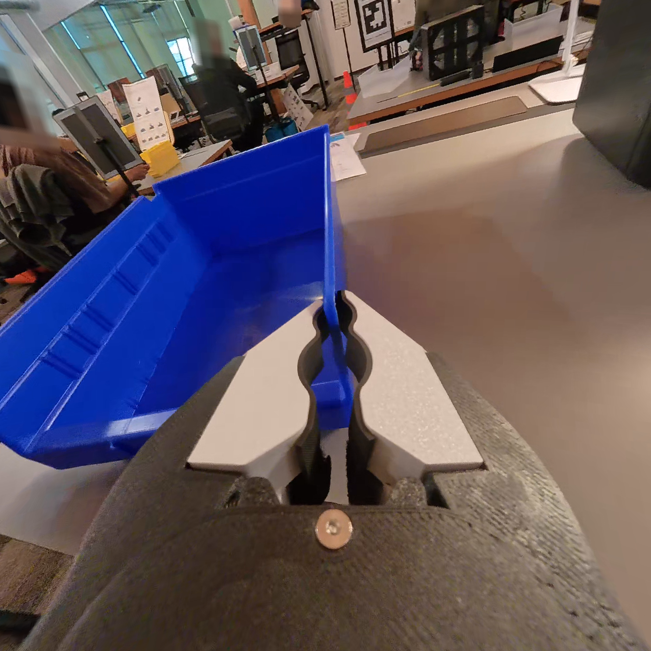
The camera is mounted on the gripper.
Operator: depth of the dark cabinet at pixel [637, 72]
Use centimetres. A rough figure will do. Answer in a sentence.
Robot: Relative to the camera, the dark cabinet at pixel [637, 72] sits at a depth of 24 cm.
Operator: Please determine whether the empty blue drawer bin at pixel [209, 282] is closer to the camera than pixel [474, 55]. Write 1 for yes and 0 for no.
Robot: 1
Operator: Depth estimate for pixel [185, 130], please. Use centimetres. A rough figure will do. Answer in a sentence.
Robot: In camera coordinates, pixel [185, 130] has a depth of 417 cm.
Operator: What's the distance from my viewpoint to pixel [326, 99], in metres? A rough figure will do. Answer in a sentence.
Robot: Pixel [326, 99] has a depth from the camera of 5.06 m.
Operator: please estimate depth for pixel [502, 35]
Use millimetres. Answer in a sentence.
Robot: In this image, the depth of pixel [502, 35] is roughly 1499 mm.
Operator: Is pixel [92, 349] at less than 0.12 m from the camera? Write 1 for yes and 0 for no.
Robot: 0
